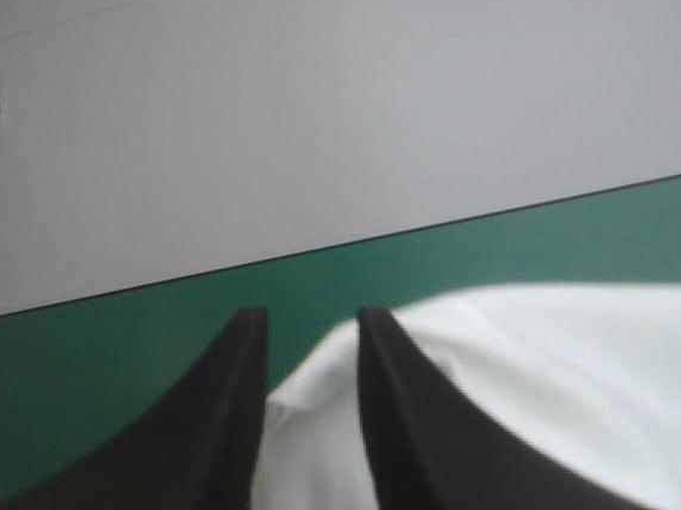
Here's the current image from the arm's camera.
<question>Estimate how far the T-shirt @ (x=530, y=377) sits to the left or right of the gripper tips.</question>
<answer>Right 105 millimeters.</answer>
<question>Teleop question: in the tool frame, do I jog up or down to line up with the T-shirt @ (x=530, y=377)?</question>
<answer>Down.</answer>
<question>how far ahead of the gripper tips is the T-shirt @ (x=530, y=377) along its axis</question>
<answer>Roughly 132 millimeters.</answer>
